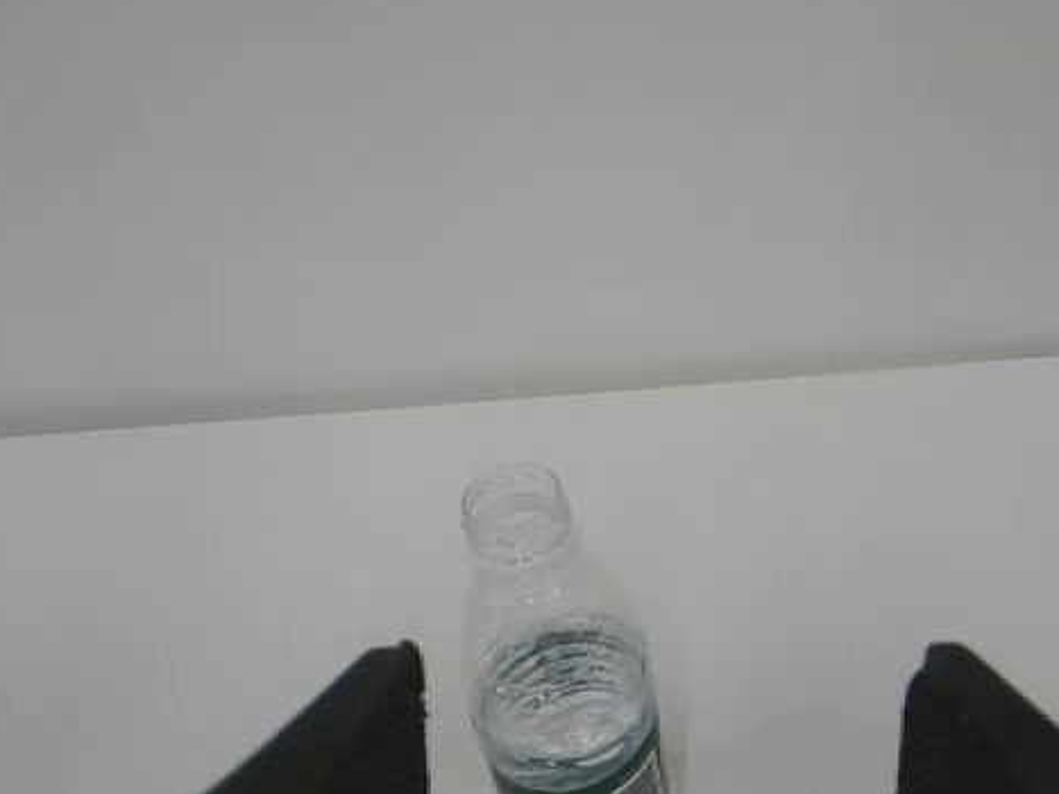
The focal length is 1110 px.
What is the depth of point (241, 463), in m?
0.621
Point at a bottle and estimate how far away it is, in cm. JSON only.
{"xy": [556, 656], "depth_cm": 33.9}
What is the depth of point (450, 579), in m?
0.532
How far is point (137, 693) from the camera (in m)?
0.499
